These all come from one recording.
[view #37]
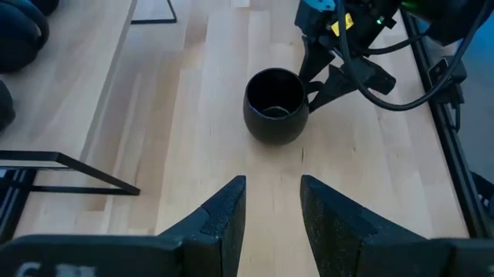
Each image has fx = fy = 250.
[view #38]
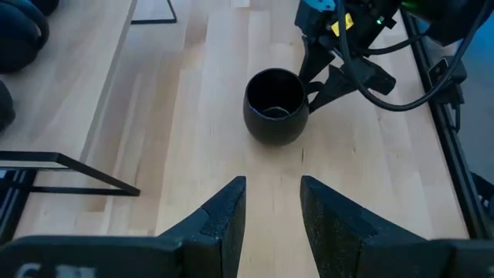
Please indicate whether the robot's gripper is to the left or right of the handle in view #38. right
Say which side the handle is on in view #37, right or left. left
